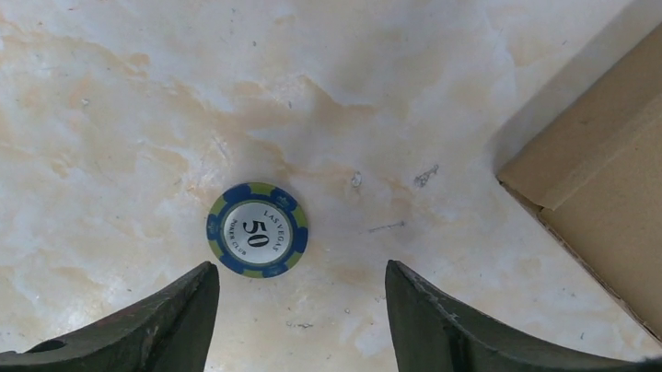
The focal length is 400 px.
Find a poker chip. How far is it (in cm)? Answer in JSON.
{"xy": [256, 220], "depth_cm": 15.5}
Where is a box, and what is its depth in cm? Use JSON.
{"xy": [609, 202], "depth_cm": 14.8}
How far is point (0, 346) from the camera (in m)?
0.184
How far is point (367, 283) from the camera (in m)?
0.164
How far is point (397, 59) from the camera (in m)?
0.134
